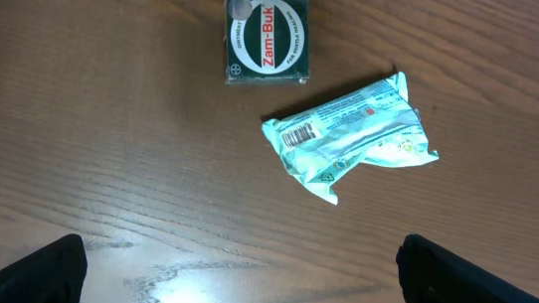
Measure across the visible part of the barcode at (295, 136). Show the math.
Real span ≈ 2.3 cm
Edges: (284, 141), (313, 129)
Span in the image = √((313 - 284)² + (141 - 129)²) = 31 px
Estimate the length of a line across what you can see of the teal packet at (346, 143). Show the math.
Real span ≈ 10.7 cm
Edges: (287, 168), (418, 114)
Span in the image = √((418 - 287)² + (168 - 114)²) = 142 px
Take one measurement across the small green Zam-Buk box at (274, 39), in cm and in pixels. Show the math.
Real span ≈ 6.2 cm
Edges: (225, 39), (307, 39)
Span in the image = 307 - 225 = 82 px
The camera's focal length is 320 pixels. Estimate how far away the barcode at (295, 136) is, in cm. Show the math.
Depth = focal length · real span / span in the image = 320 · 2.3 / 31 = 23.7 cm
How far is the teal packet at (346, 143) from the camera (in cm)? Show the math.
Depth = focal length · real span / span in the image = 320 · 10.7 / 142 = 24.1 cm
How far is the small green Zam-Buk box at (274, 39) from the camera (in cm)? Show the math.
Depth = focal length · real span / span in the image = 320 · 6.2 / 82 = 24.2 cm
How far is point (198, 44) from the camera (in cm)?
25.6
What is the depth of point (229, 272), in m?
0.265
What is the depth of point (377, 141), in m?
0.238
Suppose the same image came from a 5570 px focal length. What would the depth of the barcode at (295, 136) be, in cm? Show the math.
Depth = focal length · real span / span in the image = 5570 · 2.3 / 31 = 413.3 cm
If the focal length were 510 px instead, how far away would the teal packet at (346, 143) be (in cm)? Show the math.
Depth = focal length · real span / span in the image = 510 · 10.7 / 142 = 38.4 cm
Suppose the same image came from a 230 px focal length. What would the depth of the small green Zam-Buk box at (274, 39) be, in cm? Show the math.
Depth = focal length · real span / span in the image = 230 · 6.2 / 82 = 17.4 cm
